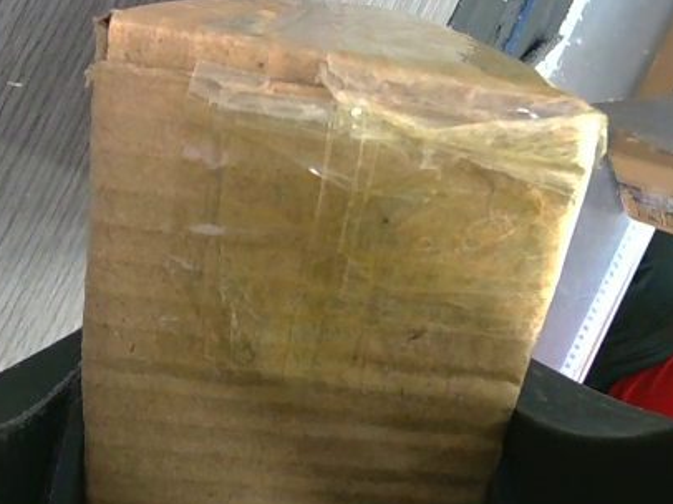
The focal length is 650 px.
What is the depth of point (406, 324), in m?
0.077
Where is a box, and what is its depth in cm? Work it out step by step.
Position in the image: (337, 191)
Endpoints: (86, 300), (543, 312)
Size in pixels = sqrt((543 - 86)^2 + (312 - 300)^2) = 457 px
Real size: about 5.4 cm
Depth = focal length * real size / size in pixels = 650 * 5.4 / 457 = 7.7 cm
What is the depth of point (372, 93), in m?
0.069
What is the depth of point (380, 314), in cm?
7.6
